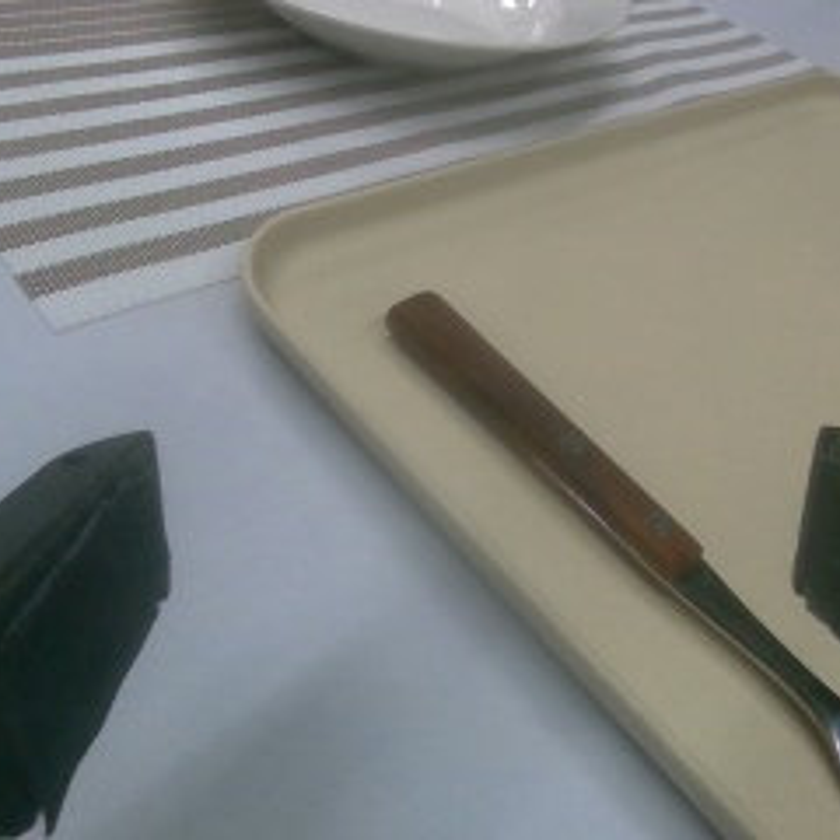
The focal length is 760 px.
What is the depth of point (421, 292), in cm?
22.9
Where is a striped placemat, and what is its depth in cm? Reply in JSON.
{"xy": [124, 124], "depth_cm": 26.5}
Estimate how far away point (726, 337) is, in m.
0.24
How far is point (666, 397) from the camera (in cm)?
21.7
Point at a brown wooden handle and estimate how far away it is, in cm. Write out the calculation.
Location: (435, 334)
Opposite edges: (401, 301), (684, 572)
Span in pixels = sqrt((684 - 401)^2 + (572 - 301)^2) = 392 px
Real span: about 10.0 cm
Depth = focal length * real span / span in pixels = 760 * 10.0 / 392 = 19.4 cm
